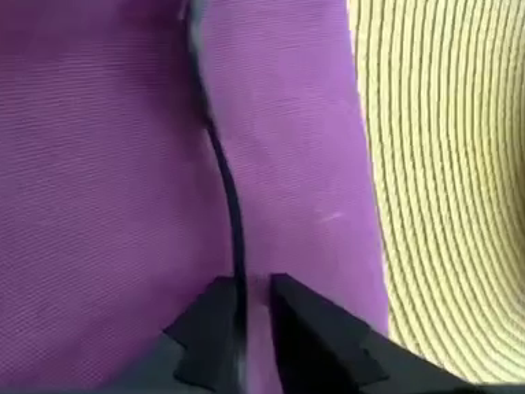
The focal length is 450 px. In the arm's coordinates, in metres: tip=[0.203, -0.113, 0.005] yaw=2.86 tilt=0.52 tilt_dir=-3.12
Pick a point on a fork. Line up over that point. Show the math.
Fork: pixel (236, 231)
Going straight down, the gripper lands at: (237, 282)
Gap right in the picture ≈ -0.002 m
Gap up in the picture ≈ 0.015 m
Picture right, in the arm's axes = (cos(yaw), sin(yaw)) = (cos(2.86), sin(2.86)) = (-0.961, 0.278)
Picture up, in the arm's axes = (-sin(yaw), cos(yaw)) = (-0.278, -0.961)
Move = gap right × picture right + gap up × picture up = -0.002 × (-0.961, 0.278) + 0.015 × (-0.278, -0.961) = (-0.002, -0.015) m
New position = tip + move = (0.203, -0.113) + (-0.002, -0.015) = (0.201, -0.128) m
Distance to move = √((-0.002)² + (-0.015)²) = 0.015 m
Lined up already (within 0.02 m)? 0.015 < 0.02, so yes
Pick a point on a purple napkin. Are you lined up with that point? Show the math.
Purple napkin: pixel (21, 170)
Going straight down, the gripper lands at: (237, 282)
Gap right in the picture ≈ -0.050 m
Gap up in the picture ≈ 0.031 m
Picture right, in the arm's axes = (cos(yaw), sin(yaw)) = (cos(2.86), sin(2.86)) = (-0.961, 0.278)
Picture up, in the arm's axes = (-sin(yaw), cos(yaw)) = (-0.278, -0.961)
Move = gap right × picture right + gap up × picture up = -0.050 × (-0.961, 0.278) + 0.031 × (-0.278, -0.961) = (0.039, -0.044) m
New position = tip + move = (0.203, -0.113) + (0.039, -0.044) = (0.242, -0.157) m
Distance to move = √(0.039² + (-0.044)²) = 0.059 m
Lined up (within 0.02 m)? 0.059 ≥ 0.02, so no
